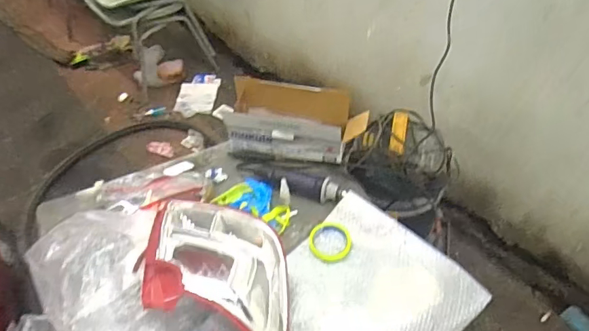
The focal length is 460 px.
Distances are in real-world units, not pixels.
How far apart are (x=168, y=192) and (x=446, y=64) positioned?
1.086 meters

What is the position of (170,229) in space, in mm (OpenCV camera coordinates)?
(-269, 139, 993)

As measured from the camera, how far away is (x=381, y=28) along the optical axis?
6.225 ft

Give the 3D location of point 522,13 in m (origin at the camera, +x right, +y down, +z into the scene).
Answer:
(0.674, -0.448, 1.348)

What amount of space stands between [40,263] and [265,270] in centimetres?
53.3

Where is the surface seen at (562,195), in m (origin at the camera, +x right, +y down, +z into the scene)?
(0.931, 0.105, 1.583)

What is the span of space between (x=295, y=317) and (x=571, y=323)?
4.034 feet

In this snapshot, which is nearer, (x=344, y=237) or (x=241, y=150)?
(x=344, y=237)

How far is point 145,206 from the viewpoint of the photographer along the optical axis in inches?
45.53

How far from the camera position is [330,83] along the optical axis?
235.1 centimetres

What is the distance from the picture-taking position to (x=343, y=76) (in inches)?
88.91

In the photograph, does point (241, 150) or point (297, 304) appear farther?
point (241, 150)

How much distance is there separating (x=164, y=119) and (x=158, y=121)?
33 mm

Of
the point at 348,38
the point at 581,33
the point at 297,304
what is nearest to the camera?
the point at 297,304

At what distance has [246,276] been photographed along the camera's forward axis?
2.911 feet

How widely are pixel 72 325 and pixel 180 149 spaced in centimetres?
139.2

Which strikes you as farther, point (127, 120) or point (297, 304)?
point (127, 120)

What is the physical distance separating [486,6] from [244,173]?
0.909 m

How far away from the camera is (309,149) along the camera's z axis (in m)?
1.249

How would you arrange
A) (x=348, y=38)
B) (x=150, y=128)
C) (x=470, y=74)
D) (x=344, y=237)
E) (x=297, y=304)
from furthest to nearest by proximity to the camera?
(x=150, y=128) → (x=348, y=38) → (x=470, y=74) → (x=344, y=237) → (x=297, y=304)

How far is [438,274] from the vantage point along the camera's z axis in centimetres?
100.1

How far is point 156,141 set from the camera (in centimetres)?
226.5

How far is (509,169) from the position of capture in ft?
5.596
